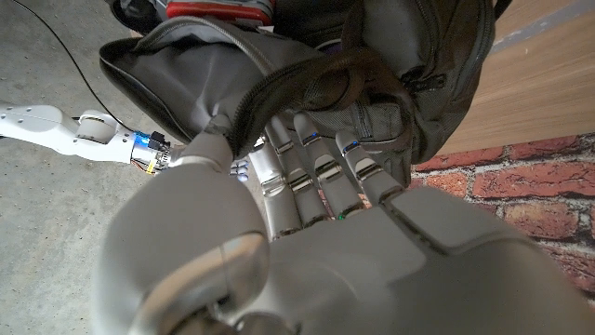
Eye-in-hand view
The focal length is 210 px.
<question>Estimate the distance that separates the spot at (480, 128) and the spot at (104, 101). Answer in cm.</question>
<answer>Approximately 114.3 cm</answer>
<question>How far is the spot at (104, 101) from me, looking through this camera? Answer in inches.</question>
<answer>Approximately 30.4 in</answer>
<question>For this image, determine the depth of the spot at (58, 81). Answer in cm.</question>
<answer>Approximately 71.7 cm</answer>
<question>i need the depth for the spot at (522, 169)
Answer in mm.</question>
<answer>Approximately 399 mm</answer>
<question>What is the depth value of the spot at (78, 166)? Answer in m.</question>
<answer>Approximately 0.717 m</answer>
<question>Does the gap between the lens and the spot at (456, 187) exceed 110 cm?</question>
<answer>Nope</answer>
